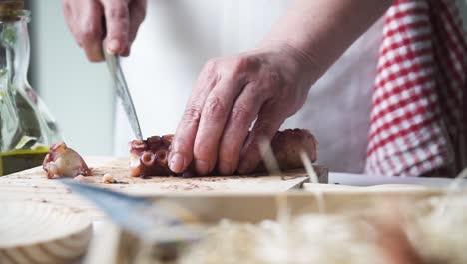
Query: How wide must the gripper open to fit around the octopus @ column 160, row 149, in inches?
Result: Around 1.9 inches.
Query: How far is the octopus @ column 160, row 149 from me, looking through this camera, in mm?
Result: Around 1104 millimetres.
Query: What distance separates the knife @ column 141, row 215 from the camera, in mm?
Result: Around 686 millimetres.
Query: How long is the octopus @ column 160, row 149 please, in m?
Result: Around 0.200 metres.
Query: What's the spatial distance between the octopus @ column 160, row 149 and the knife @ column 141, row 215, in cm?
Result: Around 42.0 centimetres.
